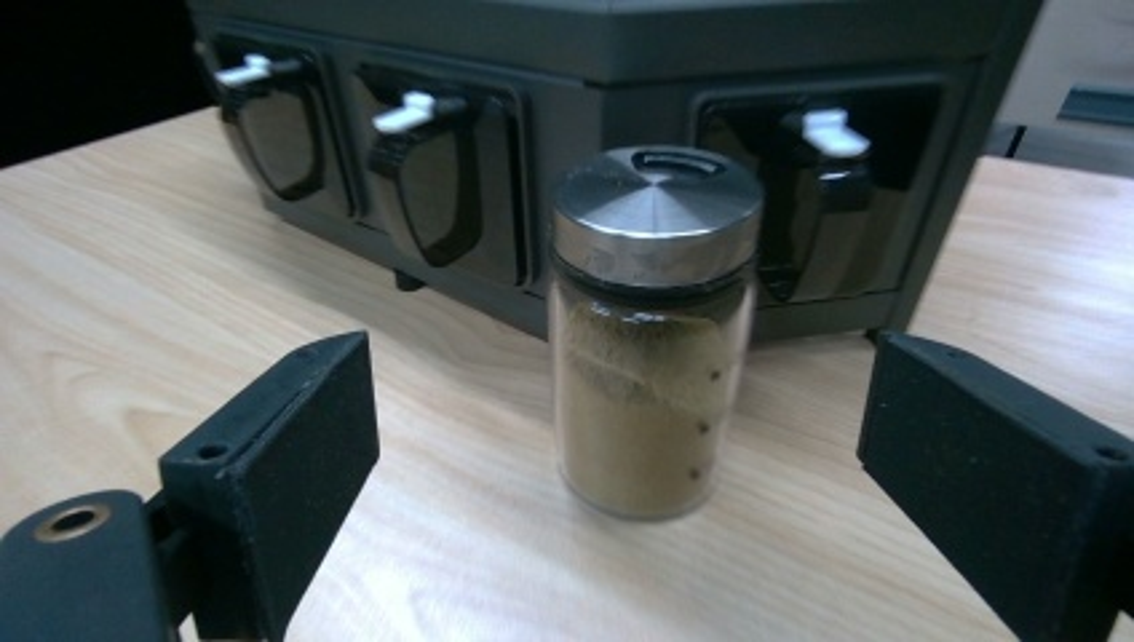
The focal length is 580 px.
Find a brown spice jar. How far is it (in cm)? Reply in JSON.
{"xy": [651, 362], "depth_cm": 14.0}
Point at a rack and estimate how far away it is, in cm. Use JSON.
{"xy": [603, 52], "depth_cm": 15.2}
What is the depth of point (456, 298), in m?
0.263
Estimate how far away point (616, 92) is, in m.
0.158
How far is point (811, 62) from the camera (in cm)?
16.3
